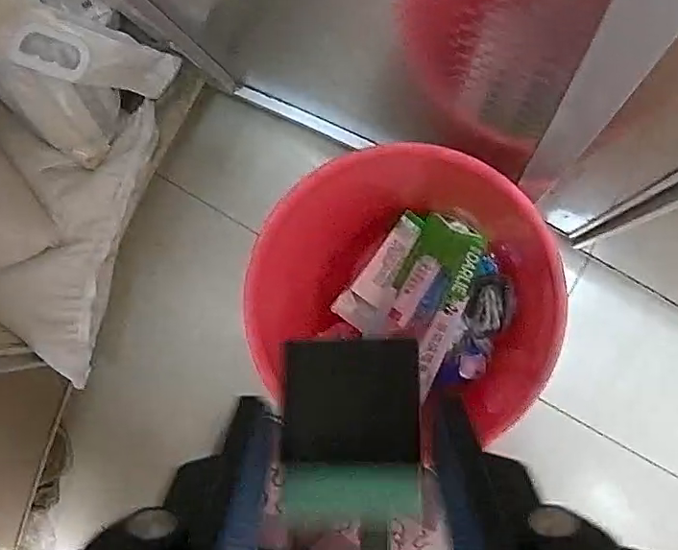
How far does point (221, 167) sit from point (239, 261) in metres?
0.11

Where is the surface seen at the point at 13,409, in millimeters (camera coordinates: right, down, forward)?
(-340, 142, 531)

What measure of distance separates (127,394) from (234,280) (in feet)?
0.65

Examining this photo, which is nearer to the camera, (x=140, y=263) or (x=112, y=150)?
(x=112, y=150)

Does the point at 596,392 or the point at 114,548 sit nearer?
the point at 114,548

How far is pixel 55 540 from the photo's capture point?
686mm

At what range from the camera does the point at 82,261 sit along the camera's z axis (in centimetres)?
53.7

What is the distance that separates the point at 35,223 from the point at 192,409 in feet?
0.91

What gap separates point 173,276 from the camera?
0.65 meters

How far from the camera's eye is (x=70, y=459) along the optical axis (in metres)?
0.68

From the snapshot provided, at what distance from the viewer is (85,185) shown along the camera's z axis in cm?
52.9

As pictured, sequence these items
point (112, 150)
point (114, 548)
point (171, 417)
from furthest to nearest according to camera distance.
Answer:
1. point (171, 417)
2. point (112, 150)
3. point (114, 548)

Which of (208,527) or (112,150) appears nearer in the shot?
(208,527)

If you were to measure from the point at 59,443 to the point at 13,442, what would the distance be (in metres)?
0.10

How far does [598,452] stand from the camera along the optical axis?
58.1 cm

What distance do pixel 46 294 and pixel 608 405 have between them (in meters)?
0.60

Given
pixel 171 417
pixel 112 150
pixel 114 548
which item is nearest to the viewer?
pixel 114 548

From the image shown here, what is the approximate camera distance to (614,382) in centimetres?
57.7

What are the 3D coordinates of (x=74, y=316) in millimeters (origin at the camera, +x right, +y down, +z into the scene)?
(-263, 42, 537)

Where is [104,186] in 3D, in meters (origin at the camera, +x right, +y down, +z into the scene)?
(-0.229, -0.085, 0.531)

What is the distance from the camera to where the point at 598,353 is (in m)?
0.58

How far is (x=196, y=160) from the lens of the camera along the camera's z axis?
0.65 meters

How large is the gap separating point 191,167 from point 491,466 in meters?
0.61
